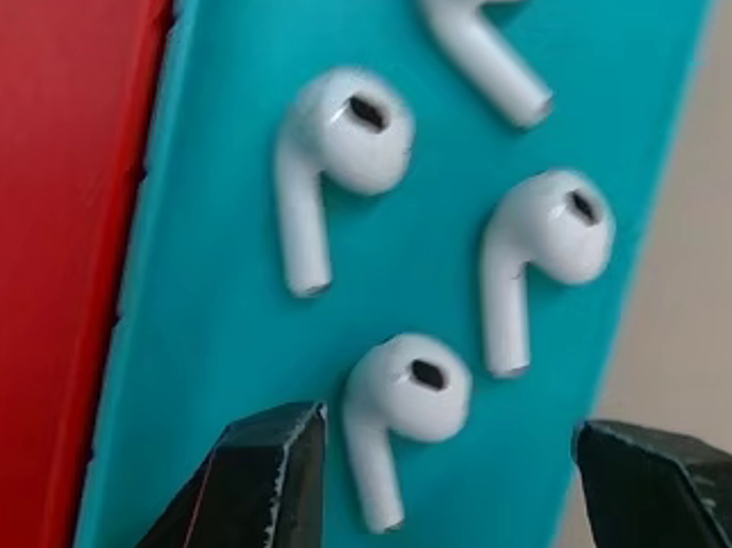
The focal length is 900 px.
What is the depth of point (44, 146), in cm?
11.7
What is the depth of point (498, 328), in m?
0.13
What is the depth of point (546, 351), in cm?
13.7
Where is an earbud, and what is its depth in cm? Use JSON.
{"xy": [410, 387], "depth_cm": 12.6}
